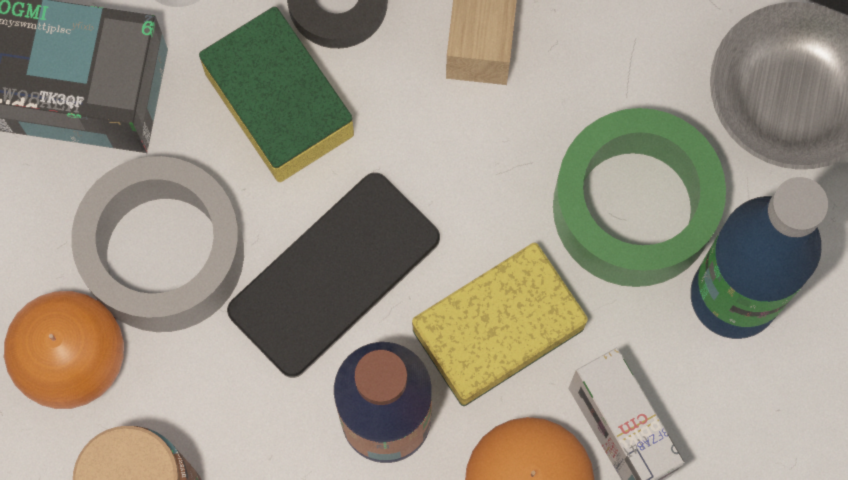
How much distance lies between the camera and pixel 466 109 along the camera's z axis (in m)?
1.317

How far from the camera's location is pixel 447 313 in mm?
1249

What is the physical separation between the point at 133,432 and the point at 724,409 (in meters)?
0.393

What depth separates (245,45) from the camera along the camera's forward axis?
1.285 metres

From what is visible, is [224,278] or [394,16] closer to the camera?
[224,278]

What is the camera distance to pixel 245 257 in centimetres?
129.1

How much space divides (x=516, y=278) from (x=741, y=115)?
19.7 cm

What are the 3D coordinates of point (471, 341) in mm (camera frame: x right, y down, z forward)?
(31, 65, 1244)

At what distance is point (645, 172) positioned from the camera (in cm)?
130.6

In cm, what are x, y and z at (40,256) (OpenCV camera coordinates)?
(-25.6, 1.1, 129.2)

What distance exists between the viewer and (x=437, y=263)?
1.290m

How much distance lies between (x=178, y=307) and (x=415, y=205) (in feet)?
0.583

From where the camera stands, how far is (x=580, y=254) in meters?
1.266

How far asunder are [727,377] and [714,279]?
106 mm

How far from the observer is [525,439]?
1.191m
